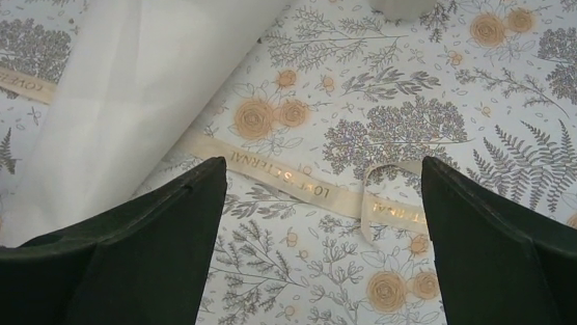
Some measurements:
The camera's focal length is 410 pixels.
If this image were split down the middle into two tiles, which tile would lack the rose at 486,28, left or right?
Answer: Left.
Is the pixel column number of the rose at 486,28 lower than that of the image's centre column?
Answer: No.
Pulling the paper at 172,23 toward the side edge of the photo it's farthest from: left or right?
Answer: Right.
